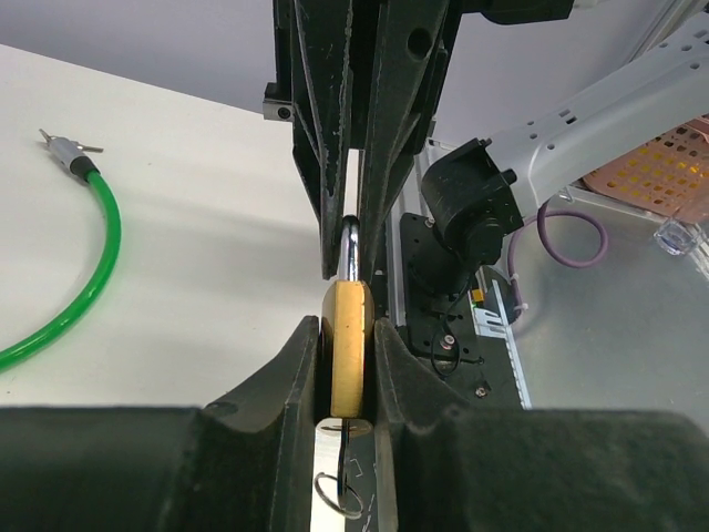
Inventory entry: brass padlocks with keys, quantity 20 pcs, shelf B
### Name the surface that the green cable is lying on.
A white tabletop

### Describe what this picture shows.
A gripper holds a brass padlock while the dark fingers of another robot tool are at its shackle, with a green cable lock on a white table to the left.

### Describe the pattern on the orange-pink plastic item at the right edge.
It has rows of small holes all over it, like a perforated basket.

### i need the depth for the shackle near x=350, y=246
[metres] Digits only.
0.142

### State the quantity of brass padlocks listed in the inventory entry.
20 pcs

